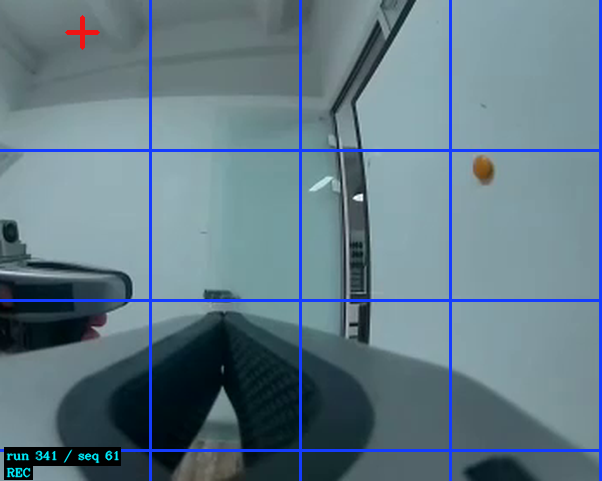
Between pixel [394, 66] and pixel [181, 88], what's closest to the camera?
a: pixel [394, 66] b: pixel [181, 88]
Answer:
a
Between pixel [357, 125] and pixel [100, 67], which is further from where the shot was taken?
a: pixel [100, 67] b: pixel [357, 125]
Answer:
a
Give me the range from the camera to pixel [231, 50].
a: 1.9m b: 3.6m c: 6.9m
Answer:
a
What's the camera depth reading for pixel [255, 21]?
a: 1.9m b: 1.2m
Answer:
a
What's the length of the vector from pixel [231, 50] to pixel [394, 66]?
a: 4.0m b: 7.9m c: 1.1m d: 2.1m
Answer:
d
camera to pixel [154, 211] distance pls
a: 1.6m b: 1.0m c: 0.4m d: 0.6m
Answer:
a
